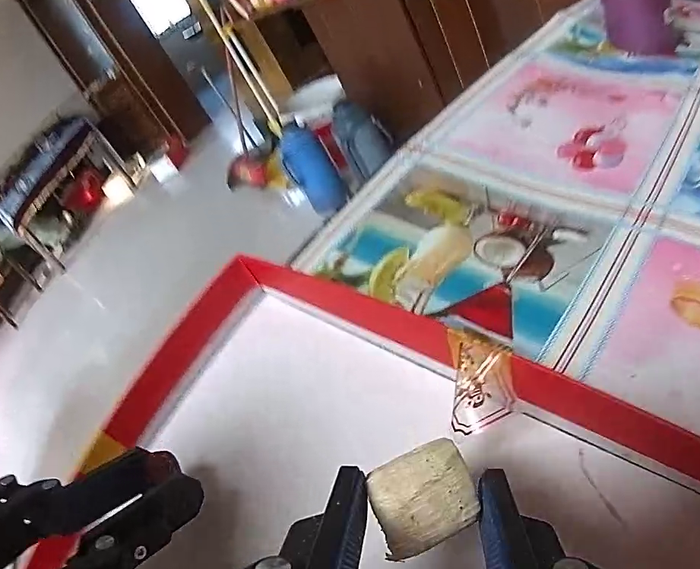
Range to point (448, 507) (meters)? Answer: Depth: 0.103 m.
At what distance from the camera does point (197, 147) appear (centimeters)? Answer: Its depth is about 318.2 cm.
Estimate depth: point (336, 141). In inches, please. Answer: Looks like 60.4 in.
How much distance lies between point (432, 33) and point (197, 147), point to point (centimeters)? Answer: It comes to 238.7 cm.
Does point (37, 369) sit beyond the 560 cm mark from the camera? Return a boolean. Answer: false
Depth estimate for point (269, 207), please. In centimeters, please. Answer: 199.4 cm, roughly.
